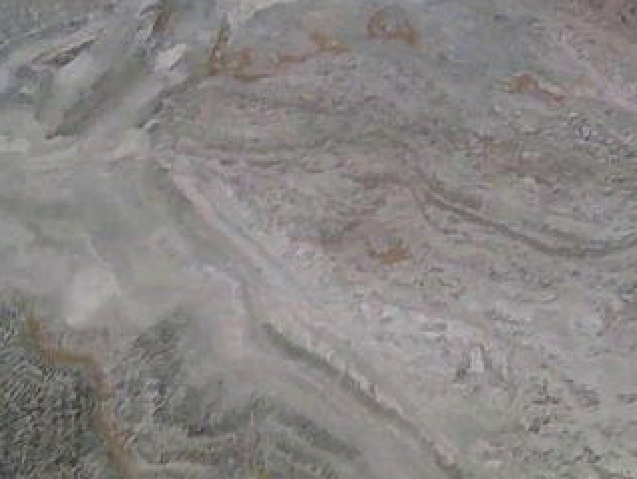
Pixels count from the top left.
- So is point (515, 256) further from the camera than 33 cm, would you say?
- no
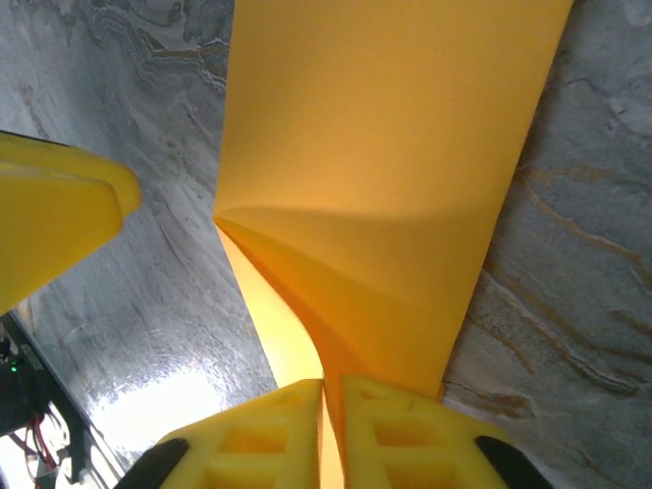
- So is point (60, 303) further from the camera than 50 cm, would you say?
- no
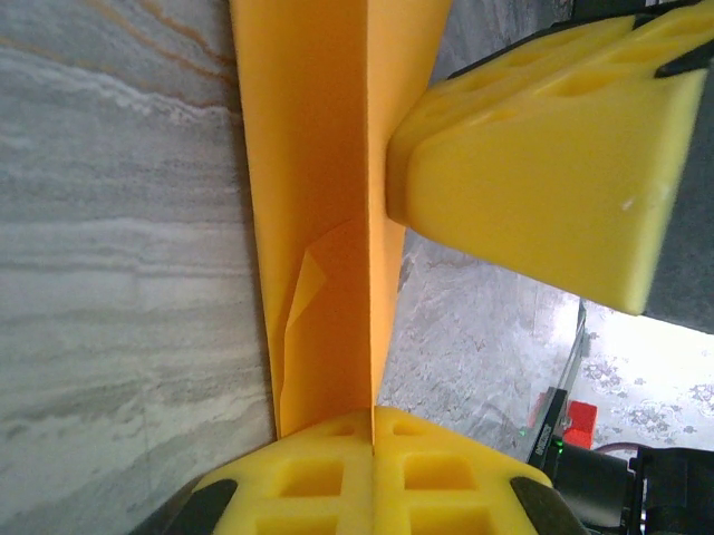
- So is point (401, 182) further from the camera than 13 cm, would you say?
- no
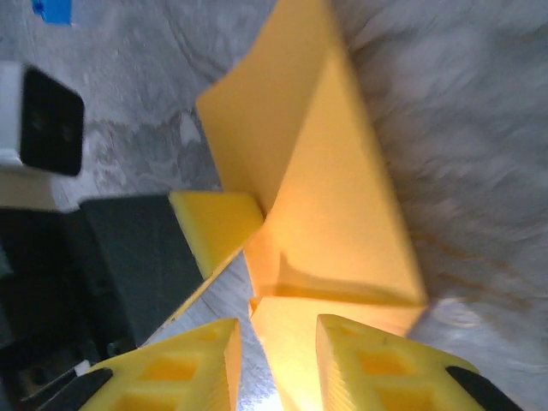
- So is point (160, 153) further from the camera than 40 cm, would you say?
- no
